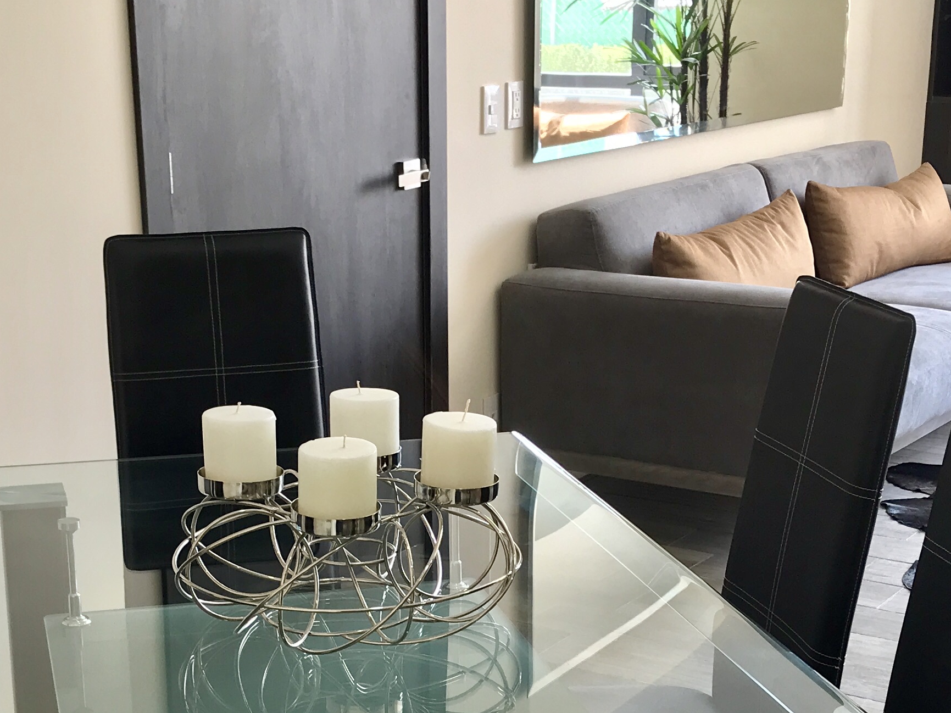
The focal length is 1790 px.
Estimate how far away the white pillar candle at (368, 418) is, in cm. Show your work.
Edge pixels: (379, 388), (379, 460)
Actual size: about 7.8 cm
Apparent size = 460 - 388 = 72 px
Depth = focal length * actual size / apparent size = 1790 * 7.8 / 72 = 193.9 cm
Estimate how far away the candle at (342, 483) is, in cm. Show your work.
Edge pixels: (337, 435), (337, 520)
Actual size: about 8.2 cm
Apparent size = 520 - 435 = 85 px
Depth = focal length * actual size / apparent size = 1790 * 8.2 / 85 = 172.7 cm
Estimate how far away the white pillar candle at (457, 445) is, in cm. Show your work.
Edge pixels: (465, 410), (465, 490)
Actual size: about 8.2 cm
Apparent size = 490 - 410 = 80 px
Depth = focal length * actual size / apparent size = 1790 * 8.2 / 80 = 183.5 cm
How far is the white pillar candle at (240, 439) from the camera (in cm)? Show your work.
Edge pixels: (239, 404), (239, 483)
Actual size: about 8.6 cm
Apparent size = 483 - 404 = 79 px
Depth = focal length * actual size / apparent size = 1790 * 8.6 / 79 = 194.9 cm
